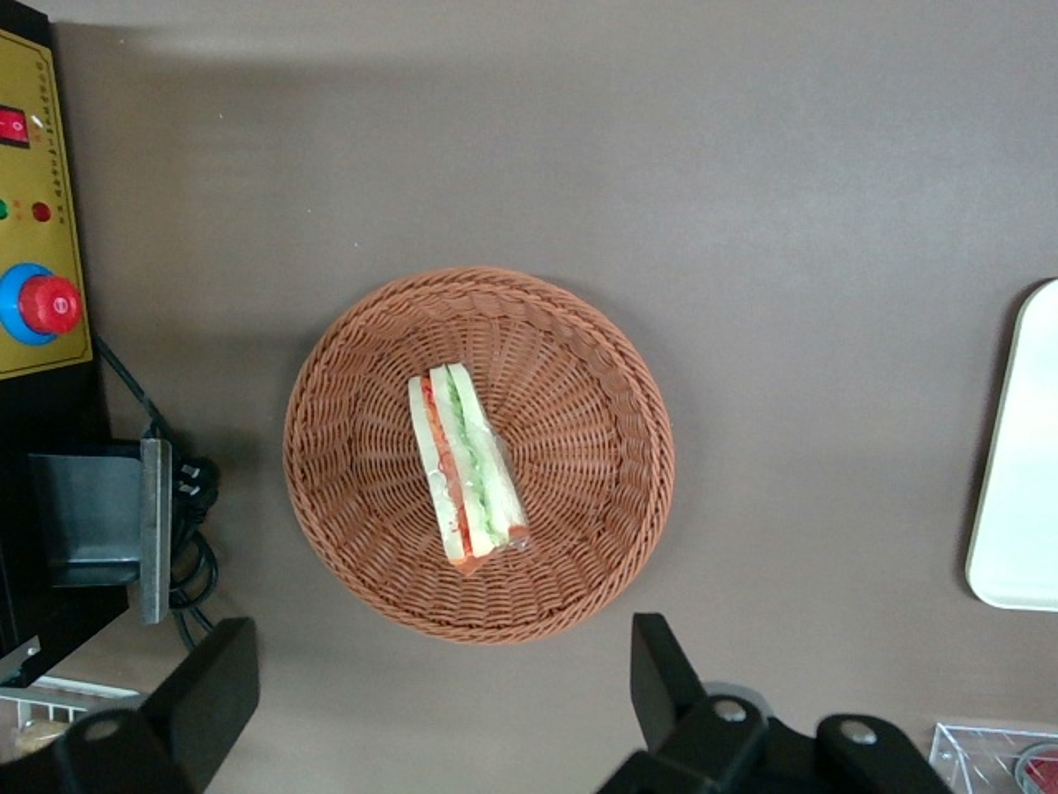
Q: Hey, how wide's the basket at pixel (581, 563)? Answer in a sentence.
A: The basket at pixel (581, 563) measures 292 mm across.
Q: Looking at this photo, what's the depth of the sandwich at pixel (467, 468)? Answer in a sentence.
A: Along the camera's viewing axis, the sandwich at pixel (467, 468) is 436 mm out.
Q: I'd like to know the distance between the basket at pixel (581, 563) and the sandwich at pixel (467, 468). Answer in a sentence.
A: Taking depth into account, the basket at pixel (581, 563) and the sandwich at pixel (467, 468) are 145 mm apart.
